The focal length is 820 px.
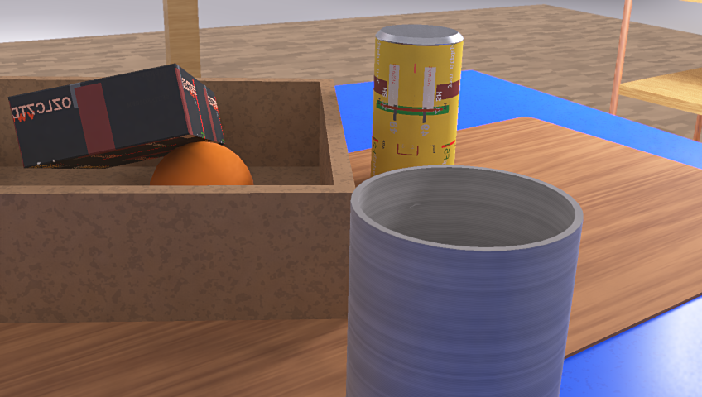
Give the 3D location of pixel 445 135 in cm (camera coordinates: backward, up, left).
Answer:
(-62.2, 4.8, -7.2)

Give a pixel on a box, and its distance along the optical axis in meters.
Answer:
[114, 119], 0.455 meters

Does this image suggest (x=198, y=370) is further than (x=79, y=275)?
No

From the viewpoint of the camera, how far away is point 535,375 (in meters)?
0.315

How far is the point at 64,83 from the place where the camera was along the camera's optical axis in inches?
25.48

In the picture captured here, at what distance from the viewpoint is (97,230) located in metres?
0.428

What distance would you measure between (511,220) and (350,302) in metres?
0.086

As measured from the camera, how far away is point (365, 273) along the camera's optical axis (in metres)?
0.315

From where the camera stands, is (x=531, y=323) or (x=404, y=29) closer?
(x=531, y=323)

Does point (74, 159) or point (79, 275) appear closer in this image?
point (79, 275)

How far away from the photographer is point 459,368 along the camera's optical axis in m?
0.304

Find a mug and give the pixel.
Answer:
[459,293]

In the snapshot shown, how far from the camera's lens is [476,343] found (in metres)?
0.300

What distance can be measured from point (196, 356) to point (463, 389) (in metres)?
0.163

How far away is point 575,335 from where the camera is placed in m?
0.446

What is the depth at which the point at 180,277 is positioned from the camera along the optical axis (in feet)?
1.447

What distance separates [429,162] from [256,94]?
0.151 metres

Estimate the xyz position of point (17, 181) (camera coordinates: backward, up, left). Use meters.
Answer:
(-0.637, 0.013, 0.258)

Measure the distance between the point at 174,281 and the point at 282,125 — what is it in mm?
255

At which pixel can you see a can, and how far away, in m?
(415, 97), 0.603 m
